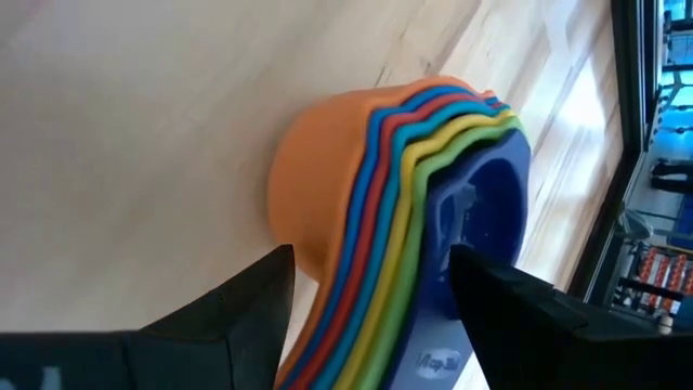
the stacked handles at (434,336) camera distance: 3.9 inches.
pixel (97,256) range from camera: 3.9 inches.
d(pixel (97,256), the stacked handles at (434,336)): 3.8 inches.
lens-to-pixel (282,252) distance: 3.8 inches.
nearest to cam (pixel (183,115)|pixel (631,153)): Pixel (183,115).
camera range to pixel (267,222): 5.3 inches.
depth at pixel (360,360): 3.5 inches.
